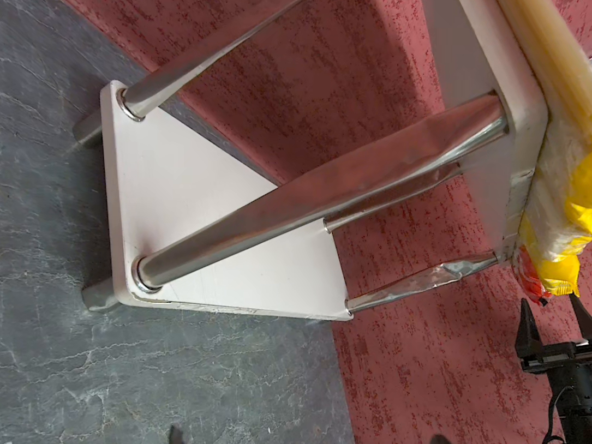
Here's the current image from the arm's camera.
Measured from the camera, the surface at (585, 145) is 15.6 cm away.
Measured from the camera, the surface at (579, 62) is 16.4 cm away.
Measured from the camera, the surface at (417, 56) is 61.3 cm away.
